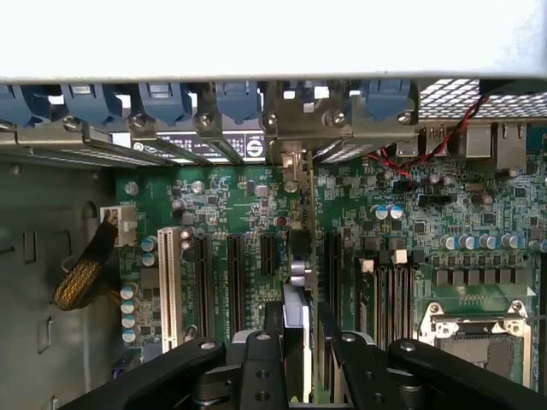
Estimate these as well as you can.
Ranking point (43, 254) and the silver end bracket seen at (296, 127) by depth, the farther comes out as point (43, 254).
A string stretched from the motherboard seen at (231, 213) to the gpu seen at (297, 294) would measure 8 centimetres.
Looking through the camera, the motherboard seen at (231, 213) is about 21 centimetres away.
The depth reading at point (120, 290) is 21 centimetres.
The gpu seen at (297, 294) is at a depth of 15 centimetres.
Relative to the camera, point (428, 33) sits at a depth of 6 centimetres.
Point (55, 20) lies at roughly 6 centimetres from the camera.
